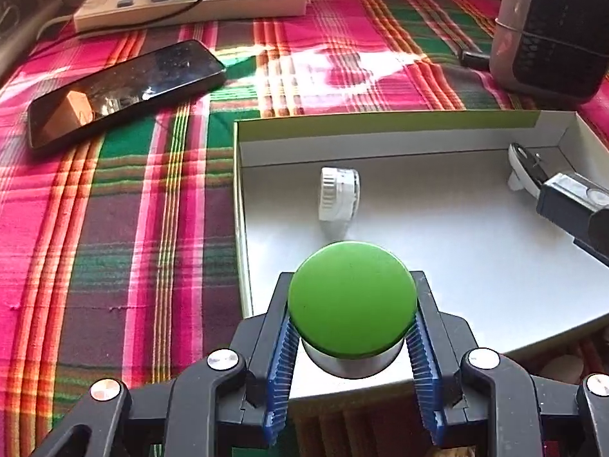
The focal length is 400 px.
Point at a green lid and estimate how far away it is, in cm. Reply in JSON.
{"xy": [351, 303], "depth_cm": 9.8}
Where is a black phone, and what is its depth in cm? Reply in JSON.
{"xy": [180, 71], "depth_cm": 27.9}
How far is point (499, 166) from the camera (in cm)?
25.8
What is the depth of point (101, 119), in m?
0.234
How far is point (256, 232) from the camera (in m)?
0.200
